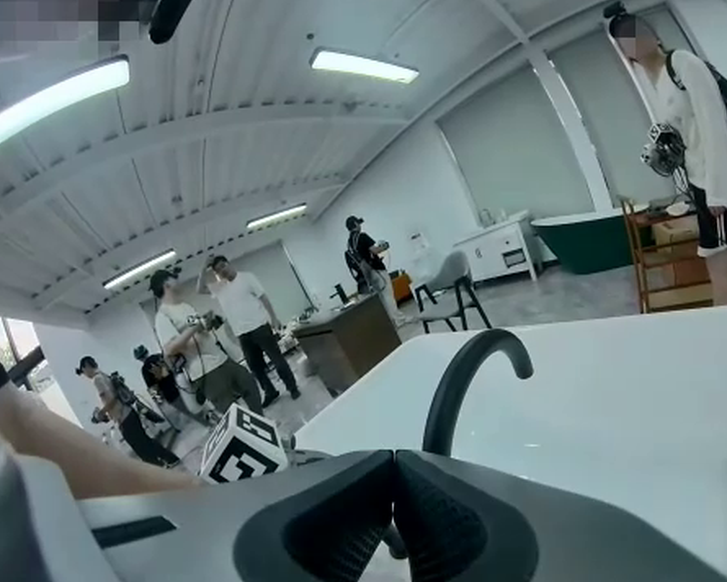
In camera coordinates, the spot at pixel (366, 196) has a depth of 4.94 m.
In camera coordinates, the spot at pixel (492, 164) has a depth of 3.02 m.
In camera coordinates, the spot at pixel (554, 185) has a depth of 2.51 m.
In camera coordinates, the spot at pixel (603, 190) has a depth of 2.03 m.
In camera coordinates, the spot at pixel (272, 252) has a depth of 5.43 m.
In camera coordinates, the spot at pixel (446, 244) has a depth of 4.00 m.
